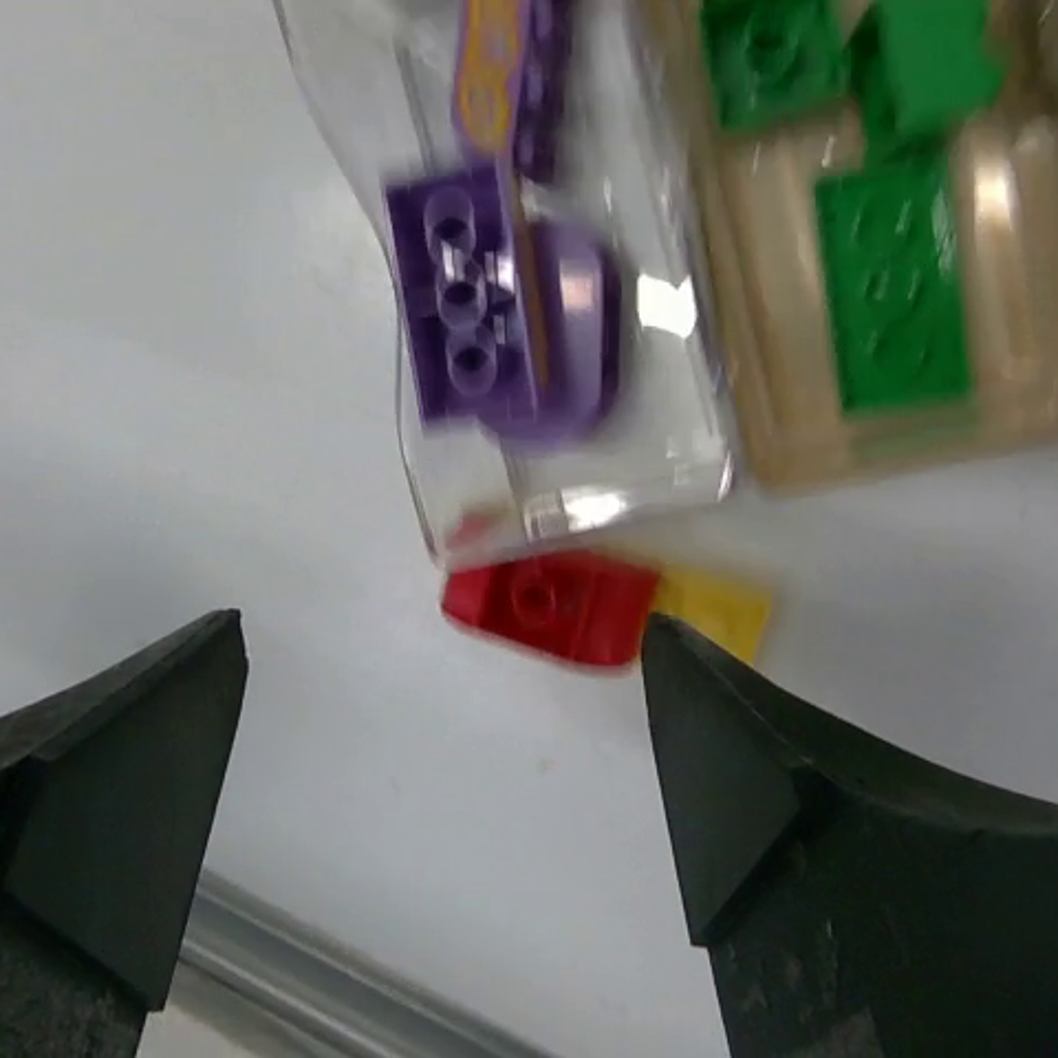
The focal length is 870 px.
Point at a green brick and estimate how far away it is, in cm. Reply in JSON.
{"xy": [882, 214], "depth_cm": 21.9}
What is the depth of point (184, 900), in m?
0.121
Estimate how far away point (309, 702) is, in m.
0.321
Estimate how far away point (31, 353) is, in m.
0.334
